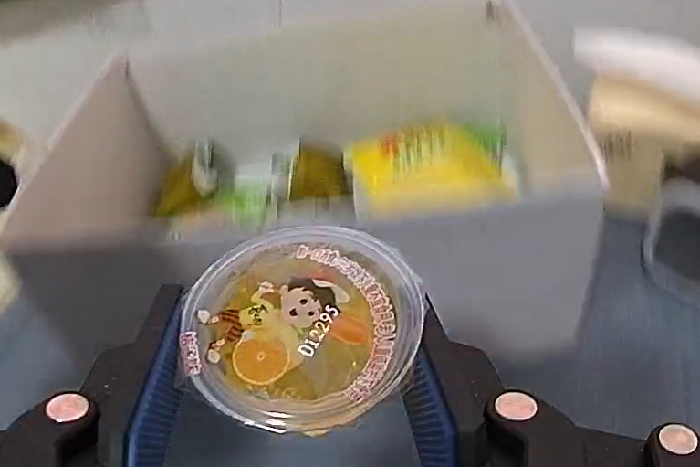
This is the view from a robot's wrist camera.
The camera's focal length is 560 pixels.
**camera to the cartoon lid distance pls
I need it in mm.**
~104 millimetres.

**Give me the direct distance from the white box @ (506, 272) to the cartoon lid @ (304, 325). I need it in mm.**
~153 millimetres.

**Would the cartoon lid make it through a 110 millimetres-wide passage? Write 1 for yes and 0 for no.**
1

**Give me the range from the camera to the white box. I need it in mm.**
~225 millimetres.

